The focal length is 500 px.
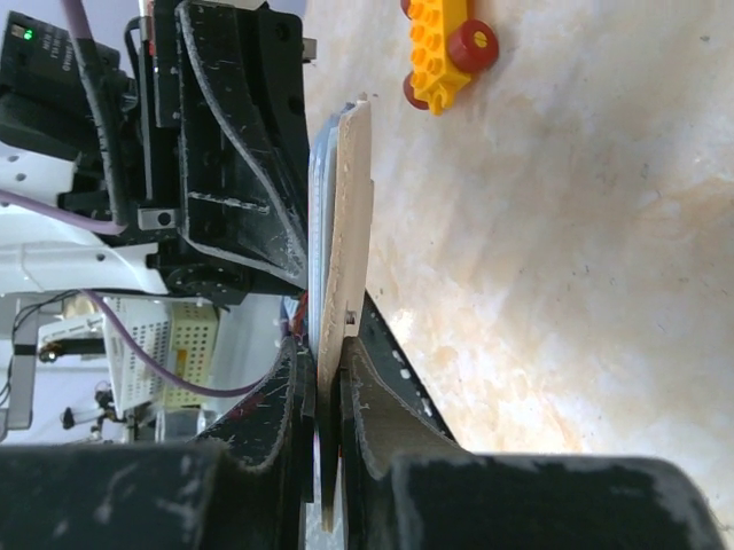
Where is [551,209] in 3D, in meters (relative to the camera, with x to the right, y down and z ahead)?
(0.089, -0.032, 0.245)

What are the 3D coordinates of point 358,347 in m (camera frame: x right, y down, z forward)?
(-0.002, 0.019, 0.127)

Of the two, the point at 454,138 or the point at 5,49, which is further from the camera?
the point at 454,138

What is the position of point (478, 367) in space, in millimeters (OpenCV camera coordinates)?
(63, 52, 284)

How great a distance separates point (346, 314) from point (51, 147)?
23.5 cm

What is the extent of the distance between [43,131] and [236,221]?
135 mm

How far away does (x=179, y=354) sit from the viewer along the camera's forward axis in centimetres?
88.3

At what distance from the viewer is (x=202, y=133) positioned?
0.201 meters

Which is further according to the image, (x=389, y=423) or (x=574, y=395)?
(x=574, y=395)

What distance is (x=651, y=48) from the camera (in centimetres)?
20.5

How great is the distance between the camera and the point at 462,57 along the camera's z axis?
280mm

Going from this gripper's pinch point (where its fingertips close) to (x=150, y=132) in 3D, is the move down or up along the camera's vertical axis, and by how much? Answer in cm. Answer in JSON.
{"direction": "up", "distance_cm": 8.3}

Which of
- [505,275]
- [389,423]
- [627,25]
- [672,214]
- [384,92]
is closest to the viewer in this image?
[389,423]

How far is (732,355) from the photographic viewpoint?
0.565 feet

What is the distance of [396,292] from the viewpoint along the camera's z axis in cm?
36.8

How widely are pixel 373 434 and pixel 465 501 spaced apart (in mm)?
47

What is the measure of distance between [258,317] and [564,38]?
0.519 metres

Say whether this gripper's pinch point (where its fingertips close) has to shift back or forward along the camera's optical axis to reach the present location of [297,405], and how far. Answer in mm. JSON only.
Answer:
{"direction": "back", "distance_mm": 56}

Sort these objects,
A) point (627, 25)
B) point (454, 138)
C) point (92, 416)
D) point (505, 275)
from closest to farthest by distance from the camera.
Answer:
point (627, 25) → point (505, 275) → point (454, 138) → point (92, 416)

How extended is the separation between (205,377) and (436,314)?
2.350 feet

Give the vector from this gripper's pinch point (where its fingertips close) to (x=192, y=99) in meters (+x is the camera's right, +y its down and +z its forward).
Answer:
(-0.059, -0.092, 0.047)

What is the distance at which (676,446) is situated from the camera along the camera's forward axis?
0.186 meters

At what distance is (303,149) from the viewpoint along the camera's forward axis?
196mm

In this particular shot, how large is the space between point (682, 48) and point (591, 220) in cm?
7.3

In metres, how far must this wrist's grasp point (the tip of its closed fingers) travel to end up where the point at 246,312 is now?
0.603

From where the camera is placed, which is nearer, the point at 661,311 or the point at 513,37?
the point at 661,311

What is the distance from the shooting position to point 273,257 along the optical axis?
7.34 inches
